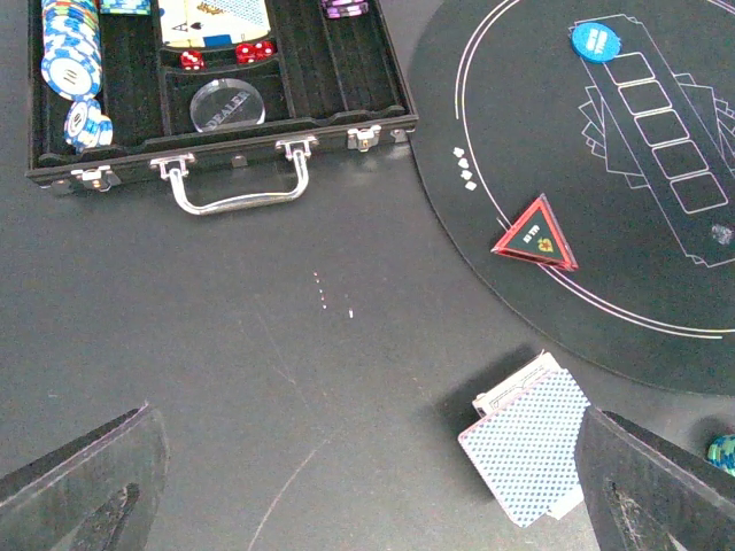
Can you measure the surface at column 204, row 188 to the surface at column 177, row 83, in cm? Around 9.8 centimetres
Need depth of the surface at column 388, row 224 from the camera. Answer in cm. Around 36.9 centimetres
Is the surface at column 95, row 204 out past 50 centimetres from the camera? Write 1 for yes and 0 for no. 0
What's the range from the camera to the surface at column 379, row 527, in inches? Around 11.7 inches
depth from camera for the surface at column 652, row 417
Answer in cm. Around 33.5 centimetres
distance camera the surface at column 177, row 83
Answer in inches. Around 15.0 inches
